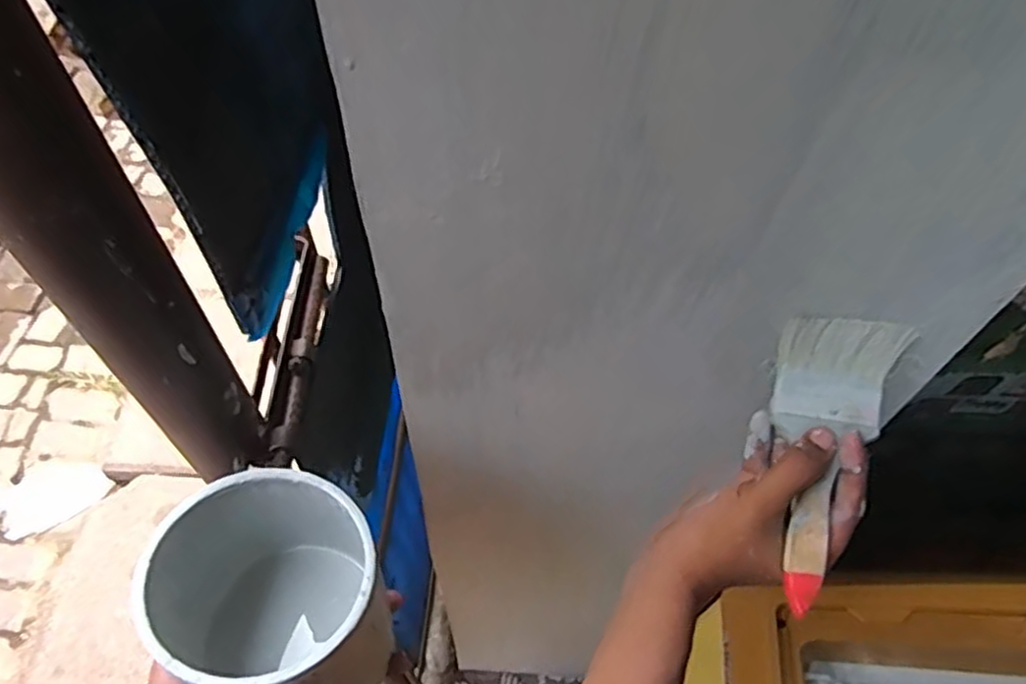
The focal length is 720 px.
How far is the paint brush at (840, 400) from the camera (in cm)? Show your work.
Edge pixels: (905, 325), (794, 615)
Real size across the view ≈ 17.6 cm
Apparent size = √((905 - 794)² + (615 - 325)²) = 311 px
Distance from the camera = focal length · real size / apparent size = 720 · 17.6 / 311 = 40.7 cm
